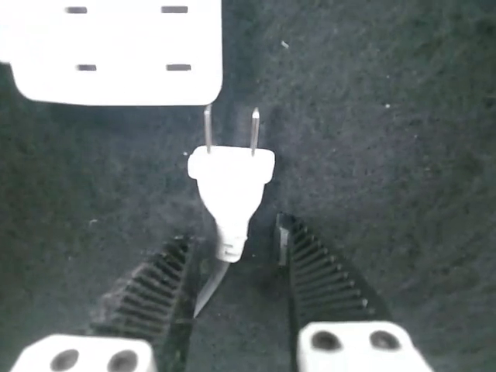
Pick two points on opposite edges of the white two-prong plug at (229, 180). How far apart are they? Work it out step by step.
Physical size ≈ 2.3 cm
Edges: (188, 167), (262, 192)
Size in the image = √((262 − 188)² + (192 − 167)²) = 78 px
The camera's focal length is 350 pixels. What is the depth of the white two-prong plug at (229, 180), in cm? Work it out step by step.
Distance from the camera = focal length × physical size / size in the image = 350 × 2.3 / 78 = 10.3 cm
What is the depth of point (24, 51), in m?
0.083
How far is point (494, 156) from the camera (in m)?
0.108
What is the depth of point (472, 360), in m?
0.142
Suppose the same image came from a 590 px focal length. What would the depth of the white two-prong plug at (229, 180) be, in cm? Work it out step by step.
Distance from the camera = focal length × physical size / size in the image = 590 × 2.3 / 78 = 17.4 cm
